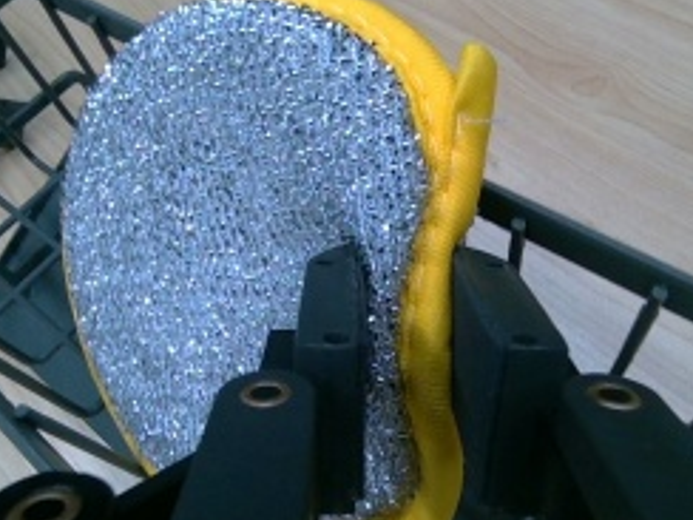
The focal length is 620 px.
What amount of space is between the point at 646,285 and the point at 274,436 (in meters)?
0.07

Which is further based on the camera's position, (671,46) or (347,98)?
(671,46)

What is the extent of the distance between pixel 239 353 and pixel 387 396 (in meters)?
0.03

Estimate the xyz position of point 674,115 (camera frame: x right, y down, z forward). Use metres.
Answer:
(0.131, -0.058, 0.246)

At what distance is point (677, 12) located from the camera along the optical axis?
276 mm

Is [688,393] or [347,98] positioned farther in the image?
[688,393]

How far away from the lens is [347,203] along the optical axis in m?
0.10

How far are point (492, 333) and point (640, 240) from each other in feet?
0.55

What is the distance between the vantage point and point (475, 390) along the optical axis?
3.24 inches

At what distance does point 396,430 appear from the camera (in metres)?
0.10

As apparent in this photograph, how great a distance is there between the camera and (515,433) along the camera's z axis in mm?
76

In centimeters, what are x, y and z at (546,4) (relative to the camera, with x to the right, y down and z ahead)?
(9.5, -12.1, 29.4)

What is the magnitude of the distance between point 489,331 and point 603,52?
238 mm

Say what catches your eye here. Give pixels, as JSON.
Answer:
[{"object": "round yellow-rimmed silver mesh scrubber", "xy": [251, 237]}]

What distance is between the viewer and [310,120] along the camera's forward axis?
0.319 feet

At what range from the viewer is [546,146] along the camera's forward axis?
24.9cm

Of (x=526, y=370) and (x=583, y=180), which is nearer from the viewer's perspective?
(x=526, y=370)

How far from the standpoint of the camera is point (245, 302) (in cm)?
10.9
